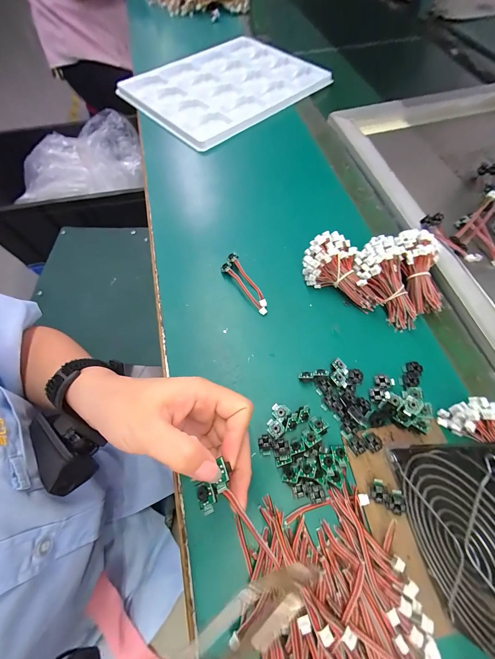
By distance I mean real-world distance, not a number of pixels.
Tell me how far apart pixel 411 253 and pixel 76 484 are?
395mm

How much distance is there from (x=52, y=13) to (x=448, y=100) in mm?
1094

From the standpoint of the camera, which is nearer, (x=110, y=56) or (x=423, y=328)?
(x=423, y=328)

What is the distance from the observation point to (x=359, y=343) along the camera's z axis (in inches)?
12.34

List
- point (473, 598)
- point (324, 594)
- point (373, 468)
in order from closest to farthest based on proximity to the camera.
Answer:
point (473, 598)
point (324, 594)
point (373, 468)

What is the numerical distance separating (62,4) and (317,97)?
865 millimetres

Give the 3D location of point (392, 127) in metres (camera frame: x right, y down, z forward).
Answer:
(0.284, -0.396, 0.504)

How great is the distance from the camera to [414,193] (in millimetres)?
486

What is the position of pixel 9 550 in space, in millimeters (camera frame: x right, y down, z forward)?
(-156, 145, 169)

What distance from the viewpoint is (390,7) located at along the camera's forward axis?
832 mm

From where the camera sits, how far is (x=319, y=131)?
477 millimetres

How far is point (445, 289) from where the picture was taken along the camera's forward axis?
32.3 cm

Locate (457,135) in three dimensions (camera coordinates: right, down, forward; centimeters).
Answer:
(38.6, -35.8, 47.5)

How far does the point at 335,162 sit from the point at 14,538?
0.59 meters

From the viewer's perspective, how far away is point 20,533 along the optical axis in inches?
6.92

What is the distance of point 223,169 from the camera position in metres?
0.49

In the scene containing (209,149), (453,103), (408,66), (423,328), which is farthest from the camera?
(408,66)

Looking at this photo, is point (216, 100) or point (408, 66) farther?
point (408, 66)

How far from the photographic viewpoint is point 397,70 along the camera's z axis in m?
0.77

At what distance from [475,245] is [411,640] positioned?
0.43m

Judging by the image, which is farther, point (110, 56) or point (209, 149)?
point (110, 56)

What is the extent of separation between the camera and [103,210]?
770 millimetres

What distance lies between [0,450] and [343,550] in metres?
0.27
